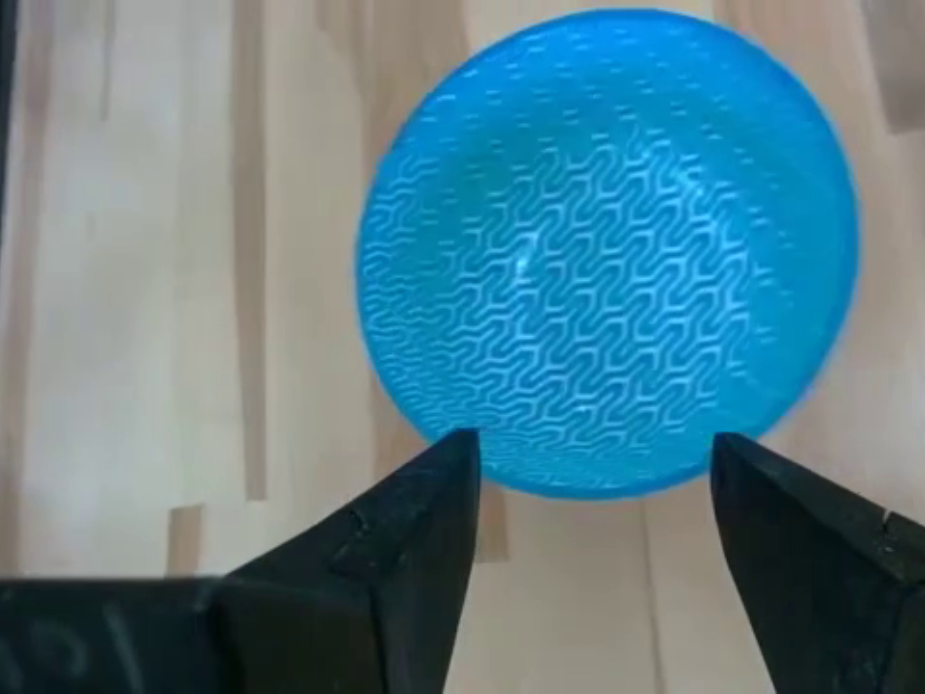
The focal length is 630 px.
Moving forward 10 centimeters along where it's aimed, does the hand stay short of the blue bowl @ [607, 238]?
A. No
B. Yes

A. No

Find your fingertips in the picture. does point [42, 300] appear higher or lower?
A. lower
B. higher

B. higher

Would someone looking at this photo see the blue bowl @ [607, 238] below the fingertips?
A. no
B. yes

A. no

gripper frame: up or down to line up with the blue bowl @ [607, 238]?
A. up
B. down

A. up

